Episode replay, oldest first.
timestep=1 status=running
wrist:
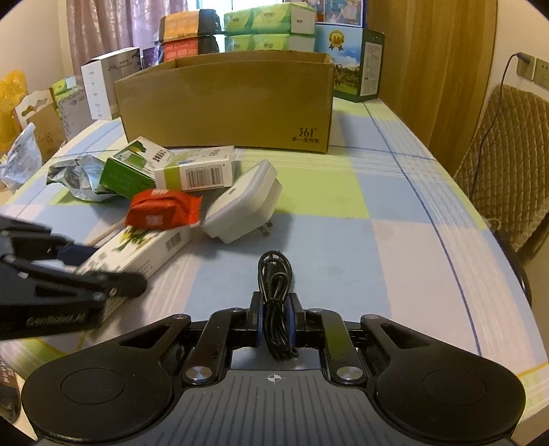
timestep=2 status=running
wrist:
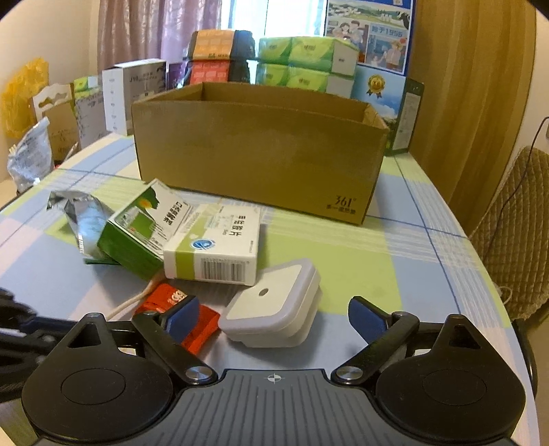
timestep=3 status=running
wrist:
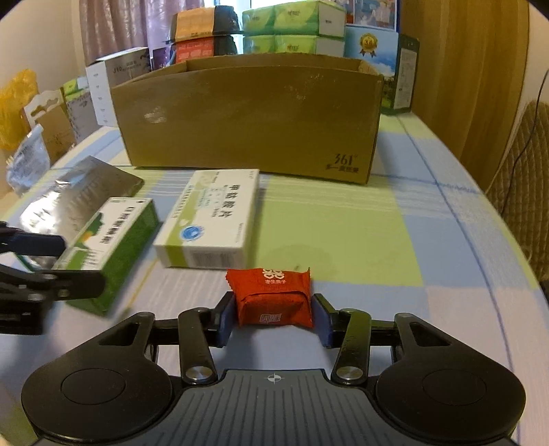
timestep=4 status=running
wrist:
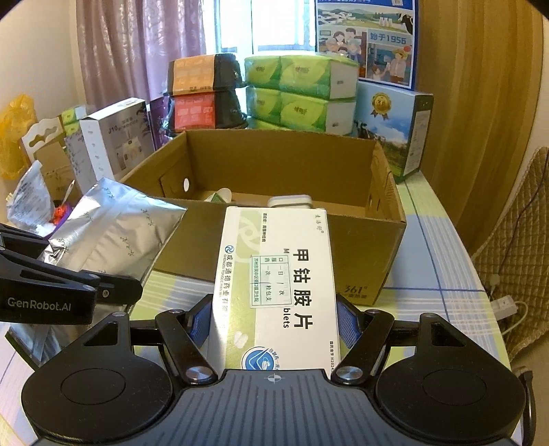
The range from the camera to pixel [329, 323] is 4.6 inches.
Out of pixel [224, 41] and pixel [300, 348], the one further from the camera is pixel [224, 41].
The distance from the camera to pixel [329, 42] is 16.8 inches.
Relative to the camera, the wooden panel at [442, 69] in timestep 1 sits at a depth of 22.3 inches.
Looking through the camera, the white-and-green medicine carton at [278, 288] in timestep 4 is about 5.1 inches away.
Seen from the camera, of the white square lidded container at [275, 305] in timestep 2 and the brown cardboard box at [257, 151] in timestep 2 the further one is the brown cardboard box.
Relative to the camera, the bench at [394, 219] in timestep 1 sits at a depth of 9.5 inches.
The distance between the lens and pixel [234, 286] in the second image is 8.6 inches.
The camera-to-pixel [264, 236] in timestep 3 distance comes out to 8.7 inches.
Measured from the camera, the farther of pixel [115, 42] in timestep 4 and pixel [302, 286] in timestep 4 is pixel [115, 42] in timestep 4.
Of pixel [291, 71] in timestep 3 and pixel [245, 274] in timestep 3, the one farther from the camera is pixel [291, 71] in timestep 3.
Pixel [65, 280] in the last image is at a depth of 3.4 inches.
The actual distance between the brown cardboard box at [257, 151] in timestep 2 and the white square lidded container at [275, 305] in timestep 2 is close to 7.7 inches.
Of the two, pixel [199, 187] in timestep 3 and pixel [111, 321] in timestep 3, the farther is pixel [199, 187] in timestep 3.
